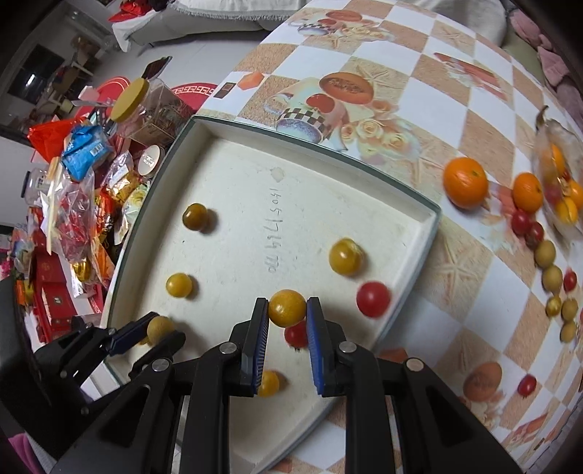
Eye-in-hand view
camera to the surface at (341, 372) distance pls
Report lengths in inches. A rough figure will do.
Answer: 3
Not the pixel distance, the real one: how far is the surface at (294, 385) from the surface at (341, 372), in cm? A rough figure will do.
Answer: 10
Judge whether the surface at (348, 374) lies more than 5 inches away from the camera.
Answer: No.
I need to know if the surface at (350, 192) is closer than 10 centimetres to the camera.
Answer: No.
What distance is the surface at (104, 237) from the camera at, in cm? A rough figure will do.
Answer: 35
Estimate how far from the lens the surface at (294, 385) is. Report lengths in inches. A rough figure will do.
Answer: 6
